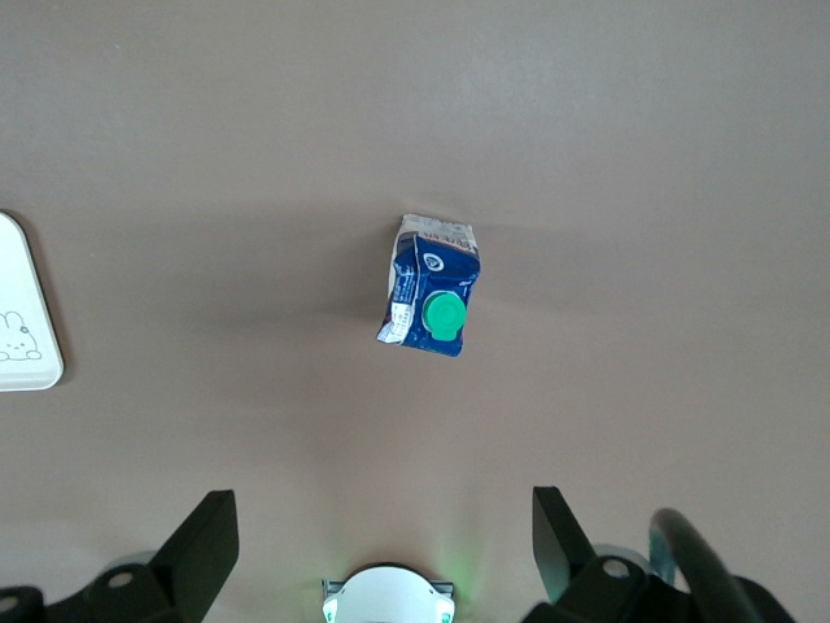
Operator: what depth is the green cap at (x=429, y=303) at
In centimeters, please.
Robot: 37.0 centimeters
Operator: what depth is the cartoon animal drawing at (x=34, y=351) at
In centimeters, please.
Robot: 60.5 centimeters
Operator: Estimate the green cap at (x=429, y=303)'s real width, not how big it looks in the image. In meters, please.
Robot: 0.032 meters
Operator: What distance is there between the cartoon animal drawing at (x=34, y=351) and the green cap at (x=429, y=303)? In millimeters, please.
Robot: 533 millimeters
